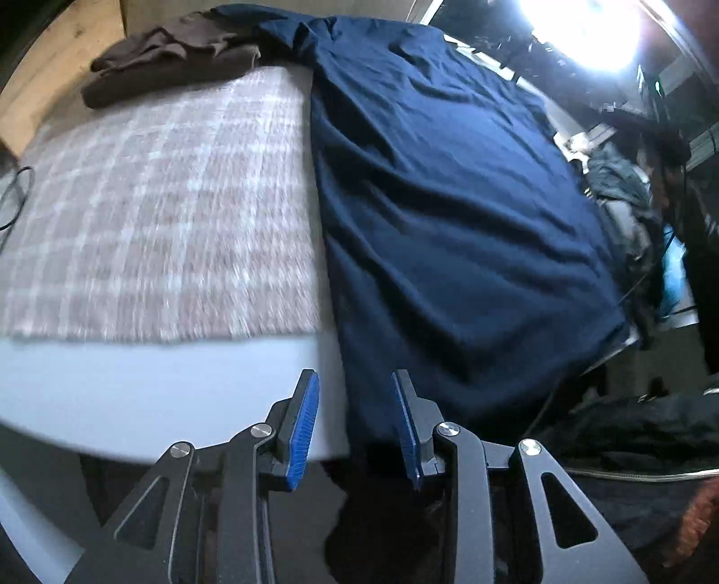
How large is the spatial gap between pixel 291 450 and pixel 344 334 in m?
0.108

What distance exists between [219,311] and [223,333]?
0.015m

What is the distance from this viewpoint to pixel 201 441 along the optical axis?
5.62 inches

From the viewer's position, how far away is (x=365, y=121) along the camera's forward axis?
0.220 m

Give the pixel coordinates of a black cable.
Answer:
(22,202)

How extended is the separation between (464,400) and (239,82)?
1.324 feet

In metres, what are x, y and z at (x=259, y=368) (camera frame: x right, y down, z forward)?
(-0.062, 0.042, 0.168)

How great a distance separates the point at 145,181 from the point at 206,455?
230 millimetres

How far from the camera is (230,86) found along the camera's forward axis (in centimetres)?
22.6

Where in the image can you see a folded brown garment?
(170, 62)

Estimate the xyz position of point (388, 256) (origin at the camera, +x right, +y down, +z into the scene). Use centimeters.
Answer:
(2.3, -3.3, 19.8)

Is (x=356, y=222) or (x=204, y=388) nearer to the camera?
(x=204, y=388)

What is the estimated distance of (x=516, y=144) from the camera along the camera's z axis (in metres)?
0.307

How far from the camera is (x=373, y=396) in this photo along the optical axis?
0.546ft

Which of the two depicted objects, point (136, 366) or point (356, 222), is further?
point (356, 222)

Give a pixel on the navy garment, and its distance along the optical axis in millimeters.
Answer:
(449,215), 221 millimeters

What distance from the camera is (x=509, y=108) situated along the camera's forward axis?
366 mm

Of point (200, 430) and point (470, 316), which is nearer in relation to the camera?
point (200, 430)

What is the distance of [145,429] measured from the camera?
13.1cm

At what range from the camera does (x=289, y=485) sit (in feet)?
0.219
